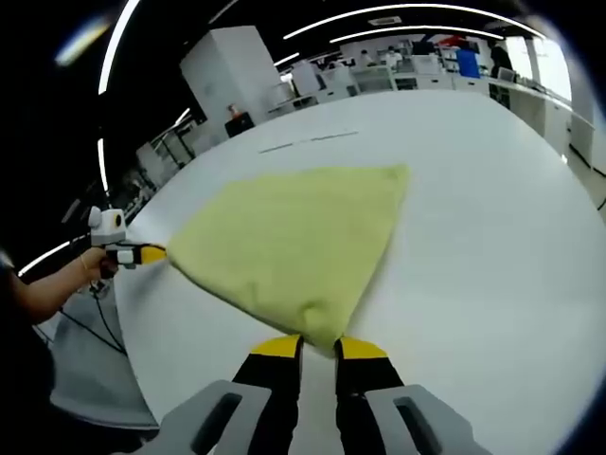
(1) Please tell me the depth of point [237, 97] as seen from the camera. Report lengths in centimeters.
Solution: From where the picture was taken, point [237, 97] is about 214.3cm away.
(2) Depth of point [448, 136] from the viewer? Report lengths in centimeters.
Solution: From where the picture was taken, point [448, 136] is about 24.9cm away.
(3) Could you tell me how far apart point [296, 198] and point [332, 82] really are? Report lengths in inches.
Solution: distance from point [296, 198] to point [332, 82] is roughly 94.5in
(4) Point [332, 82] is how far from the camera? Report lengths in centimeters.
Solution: The z-distance from the camera to point [332, 82] is 178.2cm.
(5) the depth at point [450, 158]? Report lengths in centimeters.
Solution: The distance from the camera to point [450, 158] is 20.8cm.
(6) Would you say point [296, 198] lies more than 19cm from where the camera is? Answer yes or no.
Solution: yes
